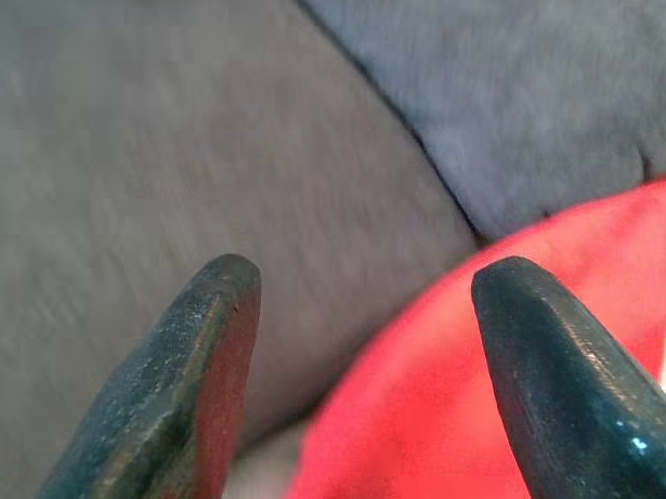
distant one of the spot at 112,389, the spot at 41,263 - The spot at 41,263.
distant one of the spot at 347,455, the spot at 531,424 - The spot at 347,455.
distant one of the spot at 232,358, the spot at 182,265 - The spot at 182,265.
